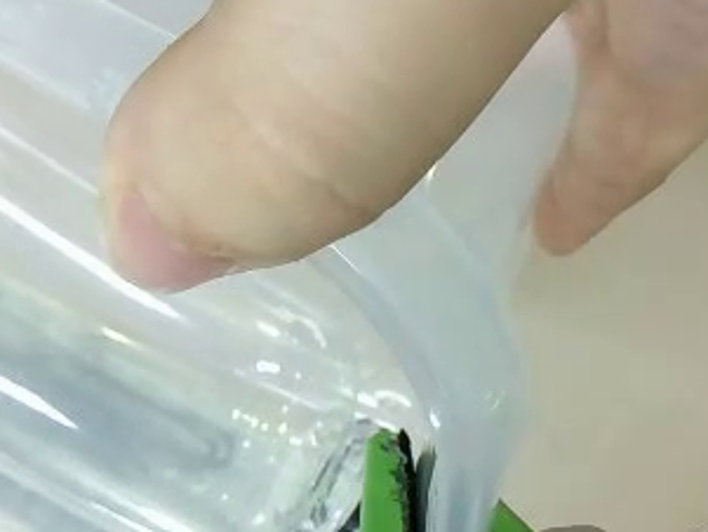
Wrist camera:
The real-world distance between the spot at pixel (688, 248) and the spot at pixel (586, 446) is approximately 13.0 cm.
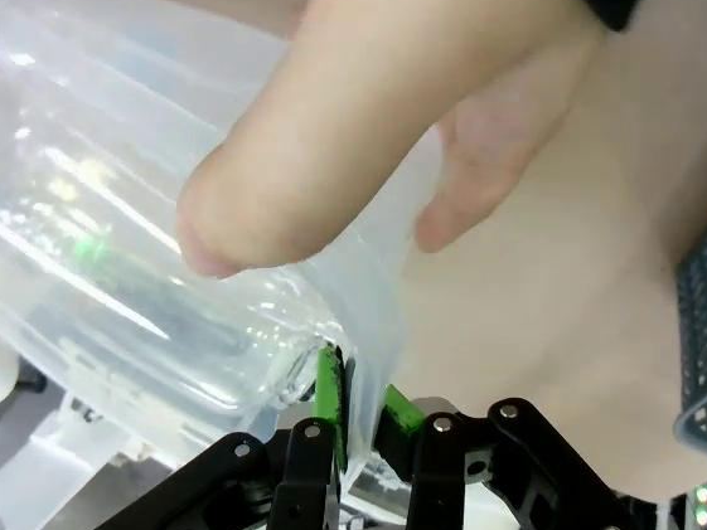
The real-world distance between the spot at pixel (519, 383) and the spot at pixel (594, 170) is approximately 21.8 cm.
